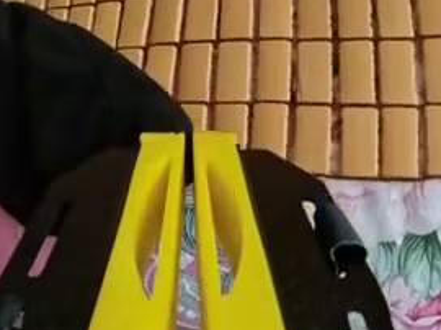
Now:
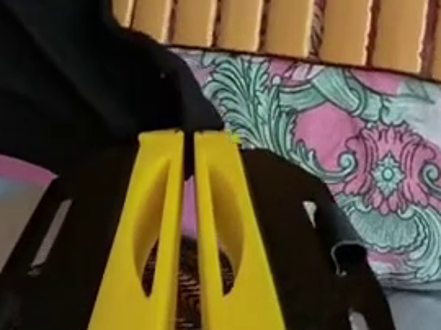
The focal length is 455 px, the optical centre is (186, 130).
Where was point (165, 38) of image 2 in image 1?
hidden
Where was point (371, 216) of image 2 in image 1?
hidden
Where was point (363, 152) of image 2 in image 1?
hidden
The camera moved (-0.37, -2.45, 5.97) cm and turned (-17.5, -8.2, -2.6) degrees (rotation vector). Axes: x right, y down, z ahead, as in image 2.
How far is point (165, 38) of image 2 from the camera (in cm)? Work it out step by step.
Same point in image 1: hidden, so can't triangulate
Depth by eye: about 21.1 cm
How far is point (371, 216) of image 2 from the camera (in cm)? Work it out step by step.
Same point in image 1: hidden, so can't triangulate
Depth by eye: about 17.9 cm
